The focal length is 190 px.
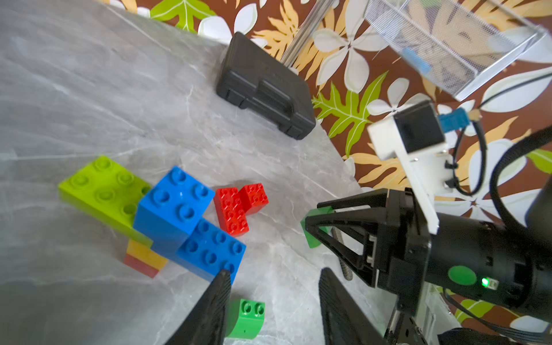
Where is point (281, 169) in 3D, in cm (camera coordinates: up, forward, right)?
(0.2, 40.1, 1.4)

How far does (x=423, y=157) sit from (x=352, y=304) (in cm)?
13.3

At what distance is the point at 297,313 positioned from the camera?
10.50 inches

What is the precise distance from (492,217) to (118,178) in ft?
2.199

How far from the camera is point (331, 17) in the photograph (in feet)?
2.030

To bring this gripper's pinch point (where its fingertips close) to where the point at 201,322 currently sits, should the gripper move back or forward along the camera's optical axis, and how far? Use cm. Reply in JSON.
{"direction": "back", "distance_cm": 3.3}

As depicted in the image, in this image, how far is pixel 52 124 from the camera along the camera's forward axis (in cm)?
21.2

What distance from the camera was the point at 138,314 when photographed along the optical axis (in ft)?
0.582

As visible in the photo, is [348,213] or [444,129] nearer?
[444,129]

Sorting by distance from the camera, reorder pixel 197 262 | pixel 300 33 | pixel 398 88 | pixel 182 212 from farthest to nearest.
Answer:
1. pixel 300 33
2. pixel 398 88
3. pixel 197 262
4. pixel 182 212

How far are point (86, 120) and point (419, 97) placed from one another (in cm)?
65.9

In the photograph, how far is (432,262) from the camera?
14.9cm

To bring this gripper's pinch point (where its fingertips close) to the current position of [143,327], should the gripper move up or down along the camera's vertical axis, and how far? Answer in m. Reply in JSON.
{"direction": "down", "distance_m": 0.083}

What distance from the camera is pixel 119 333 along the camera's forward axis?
16.5 centimetres

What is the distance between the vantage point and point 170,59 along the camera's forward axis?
37.4 cm

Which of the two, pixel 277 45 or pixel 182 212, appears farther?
pixel 277 45

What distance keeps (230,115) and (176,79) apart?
0.111 metres

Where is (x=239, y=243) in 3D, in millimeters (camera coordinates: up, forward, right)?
(-57, 161, -29)

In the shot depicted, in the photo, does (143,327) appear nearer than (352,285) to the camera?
Yes

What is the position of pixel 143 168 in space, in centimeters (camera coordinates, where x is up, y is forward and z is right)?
(0.2, 24.4, -16.5)

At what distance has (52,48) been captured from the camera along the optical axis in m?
0.253

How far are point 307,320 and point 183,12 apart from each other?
63.1 cm

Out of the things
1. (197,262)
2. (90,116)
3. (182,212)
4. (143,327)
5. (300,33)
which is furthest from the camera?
(300,33)

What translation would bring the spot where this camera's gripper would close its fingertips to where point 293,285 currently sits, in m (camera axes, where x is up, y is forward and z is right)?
(-0.108, 0.189, 0.028)

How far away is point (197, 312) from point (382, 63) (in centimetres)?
65.7

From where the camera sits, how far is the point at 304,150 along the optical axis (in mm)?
488

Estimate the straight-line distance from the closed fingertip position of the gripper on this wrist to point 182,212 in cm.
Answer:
6.3
